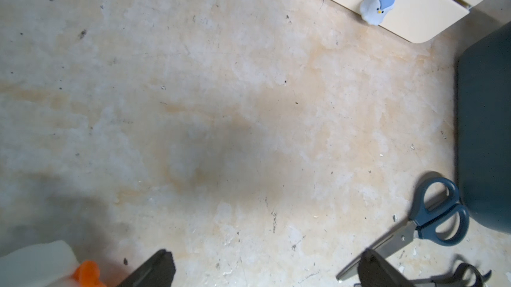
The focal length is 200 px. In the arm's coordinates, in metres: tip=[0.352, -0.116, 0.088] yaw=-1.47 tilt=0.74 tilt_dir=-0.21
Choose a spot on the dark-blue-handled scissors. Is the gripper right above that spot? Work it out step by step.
Dark-blue-handled scissors: pixel (424, 220)
Spot straight below the gripper: (247, 232)
Error right in the image ≈ 0.180 m
Error up in the image ≈ 0.005 m
Image right, in the arm's axes = (cos(yaw), sin(yaw)) = (cos(-1.47), sin(-1.47)) = (0.101, -0.995)
Image up, in the arm's axes = (-sin(yaw), cos(yaw)) = (0.995, 0.101)
Move = error right × image right + error up × image up = 0.180 × (0.101, -0.995) + 0.005 × (0.995, 0.101) = (0.023, -0.179) m
New position = tip + move = (0.352, -0.116) + (0.023, -0.179) = (0.375, -0.295) m
Distance to move = √(0.023² + (-0.179)²) = 0.180 m
Lined up (within 0.02 m)? 0.180 ≥ 0.02, so no
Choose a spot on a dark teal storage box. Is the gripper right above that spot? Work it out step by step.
Dark teal storage box: pixel (490, 107)
Spot straight below the gripper: (247, 232)
Error right in the image ≈ 0.248 m
Error up in the image ≈ 0.113 m
Image right, in the arm's axes = (cos(yaw), sin(yaw)) = (cos(-1.47), sin(-1.47)) = (0.101, -0.995)
Image up, in the arm's axes = (-sin(yaw), cos(yaw)) = (0.995, 0.101)
Move = error right × image right + error up × image up = 0.248 × (0.101, -0.995) + 0.113 × (0.995, 0.101) = (0.137, -0.235) m
New position = tip + move = (0.352, -0.116) + (0.137, -0.235) = (0.489, -0.351) m
Distance to move = √(0.137² + (-0.235)²) = 0.272 m
Lined up (within 0.02 m)? 0.272 ≥ 0.02, so no
